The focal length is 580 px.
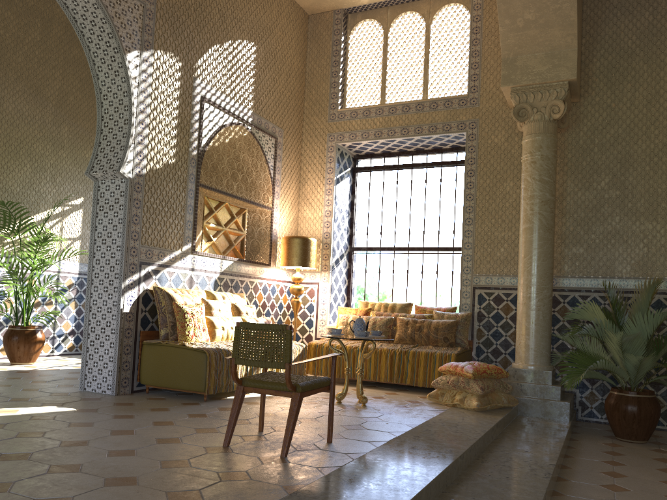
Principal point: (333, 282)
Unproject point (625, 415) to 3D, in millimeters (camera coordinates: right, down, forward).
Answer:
(4250, 1933, 8390)

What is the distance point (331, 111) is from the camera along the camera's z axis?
1262cm

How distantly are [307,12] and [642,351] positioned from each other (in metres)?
9.79

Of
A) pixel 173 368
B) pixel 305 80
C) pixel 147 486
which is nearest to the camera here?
pixel 147 486

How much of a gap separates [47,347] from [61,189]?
3.60 meters

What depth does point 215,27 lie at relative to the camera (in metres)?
10.0

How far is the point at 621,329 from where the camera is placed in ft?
29.3

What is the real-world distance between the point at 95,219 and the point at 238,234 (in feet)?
10.4

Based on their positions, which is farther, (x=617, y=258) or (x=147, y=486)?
(x=617, y=258)

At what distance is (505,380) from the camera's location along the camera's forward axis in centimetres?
973

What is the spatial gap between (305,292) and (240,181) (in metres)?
3.01

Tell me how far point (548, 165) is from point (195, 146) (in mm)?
5948

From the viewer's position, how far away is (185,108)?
9348mm

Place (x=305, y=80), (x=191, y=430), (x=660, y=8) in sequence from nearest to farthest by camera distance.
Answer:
(x=191, y=430) < (x=660, y=8) < (x=305, y=80)

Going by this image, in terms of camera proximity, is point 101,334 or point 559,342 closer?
point 101,334

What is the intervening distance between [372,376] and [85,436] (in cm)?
566

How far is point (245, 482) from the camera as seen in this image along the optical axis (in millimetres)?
4471

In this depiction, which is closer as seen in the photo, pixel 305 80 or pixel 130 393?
pixel 130 393

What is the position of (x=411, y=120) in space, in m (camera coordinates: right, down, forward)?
(1.59, -3.31, 11.81)

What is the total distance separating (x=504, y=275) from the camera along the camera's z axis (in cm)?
1081

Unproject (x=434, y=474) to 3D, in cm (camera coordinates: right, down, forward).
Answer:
(87, 166, 497)

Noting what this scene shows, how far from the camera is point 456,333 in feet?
34.7

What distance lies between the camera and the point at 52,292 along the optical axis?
42.8ft
